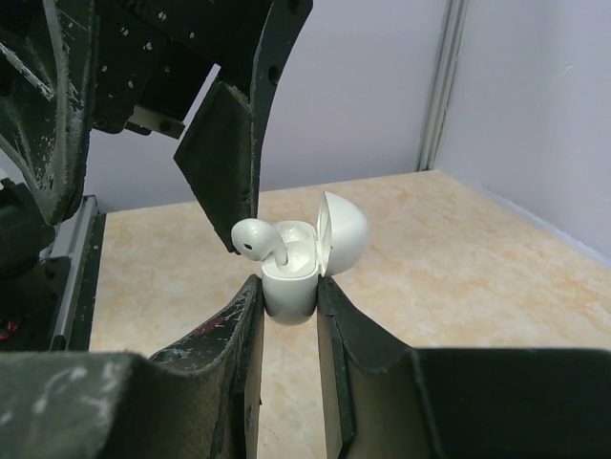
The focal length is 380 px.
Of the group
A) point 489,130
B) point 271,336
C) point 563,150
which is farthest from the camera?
point 489,130

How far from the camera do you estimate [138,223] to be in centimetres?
62.1

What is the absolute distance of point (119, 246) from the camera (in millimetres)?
562

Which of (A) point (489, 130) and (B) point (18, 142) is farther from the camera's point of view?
(A) point (489, 130)

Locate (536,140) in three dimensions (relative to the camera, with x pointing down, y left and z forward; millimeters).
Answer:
(-163, -406, 652)

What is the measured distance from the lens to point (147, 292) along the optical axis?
1.564 feet

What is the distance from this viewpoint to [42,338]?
1.299 ft

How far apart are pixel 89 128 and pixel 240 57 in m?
0.085

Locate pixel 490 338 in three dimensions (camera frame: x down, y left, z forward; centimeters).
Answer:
(12.2, -21.4, 42.9)

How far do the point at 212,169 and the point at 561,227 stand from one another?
67.7 centimetres

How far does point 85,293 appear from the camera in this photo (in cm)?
48.0

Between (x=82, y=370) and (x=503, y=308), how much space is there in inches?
20.63

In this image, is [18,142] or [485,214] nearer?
[18,142]

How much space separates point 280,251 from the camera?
0.433 ft

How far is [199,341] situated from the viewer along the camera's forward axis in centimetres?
8.2

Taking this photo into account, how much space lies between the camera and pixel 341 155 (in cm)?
83.8

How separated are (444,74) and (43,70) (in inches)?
33.13

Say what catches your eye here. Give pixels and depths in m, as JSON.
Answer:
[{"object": "white charging case", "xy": [290, 286], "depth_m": 0.125}, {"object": "white earbud", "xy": [256, 236], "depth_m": 0.130}]
